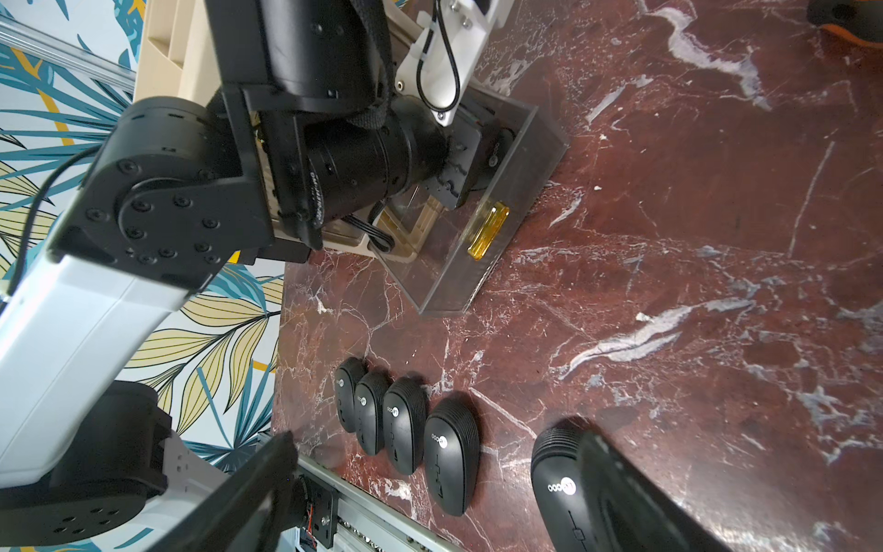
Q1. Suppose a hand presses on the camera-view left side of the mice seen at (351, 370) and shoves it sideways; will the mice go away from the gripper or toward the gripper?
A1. Toward the gripper.

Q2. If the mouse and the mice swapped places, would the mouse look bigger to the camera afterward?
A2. No.

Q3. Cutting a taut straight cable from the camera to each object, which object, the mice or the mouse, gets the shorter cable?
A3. The mouse.

